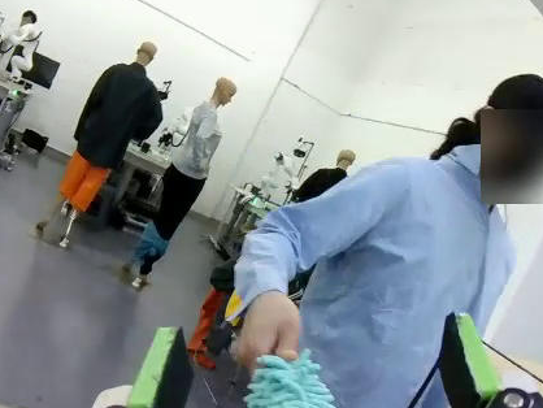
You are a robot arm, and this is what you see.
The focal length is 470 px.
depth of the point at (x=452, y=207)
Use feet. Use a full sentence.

The depth of the point at (x=452, y=207) is 2.6 ft.

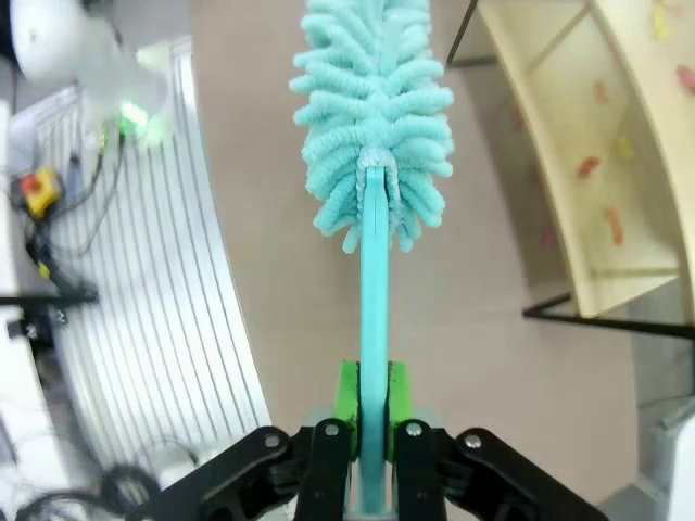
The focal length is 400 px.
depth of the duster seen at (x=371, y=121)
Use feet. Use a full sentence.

The depth of the duster seen at (x=371, y=121) is 0.4 ft.

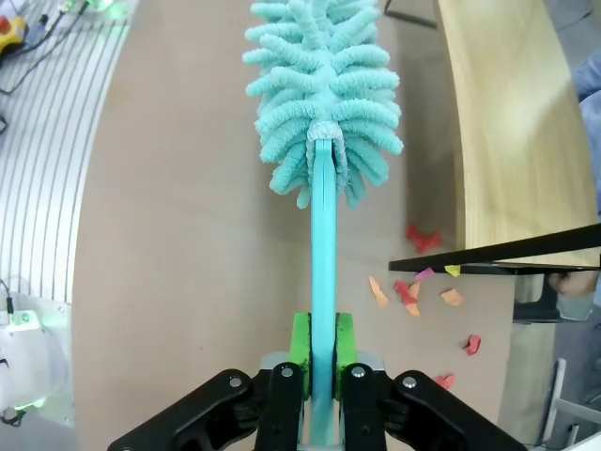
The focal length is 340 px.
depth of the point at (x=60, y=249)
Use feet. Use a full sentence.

The depth of the point at (x=60, y=249) is 1.3 ft.

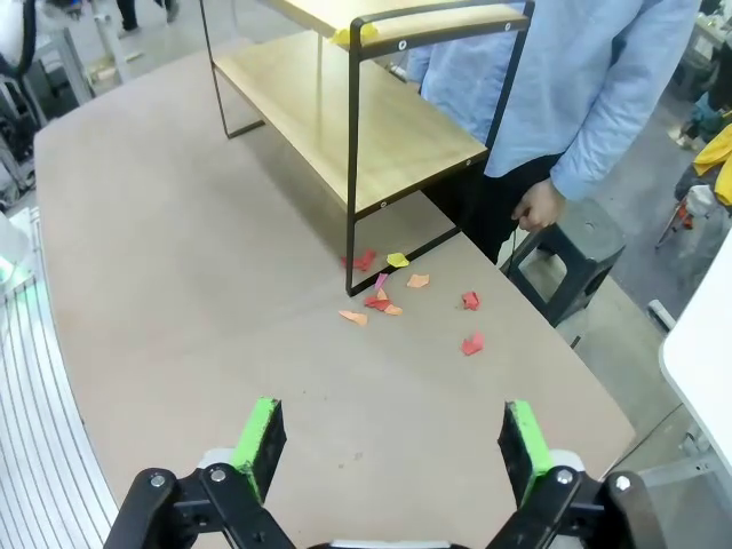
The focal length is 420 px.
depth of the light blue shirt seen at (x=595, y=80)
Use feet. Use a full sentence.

The depth of the light blue shirt seen at (x=595, y=80) is 1.6 ft.

